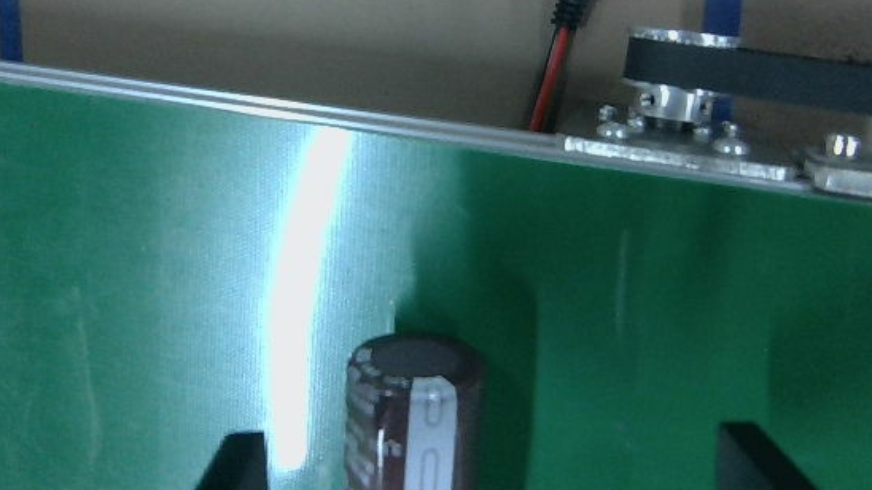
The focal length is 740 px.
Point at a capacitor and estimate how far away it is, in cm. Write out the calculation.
Pixel: (412, 384)
Endpoints: (345, 442), (476, 445)
Size in the image = √((476 − 345)² + (445 − 442)²) = 131 px
True size ≈ 2.8 cm
Depth = focal length × true size / size in the image = 740 × 2.8 / 131 = 15.8 cm
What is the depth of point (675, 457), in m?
0.165
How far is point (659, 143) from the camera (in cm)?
16.0
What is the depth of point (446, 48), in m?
0.229
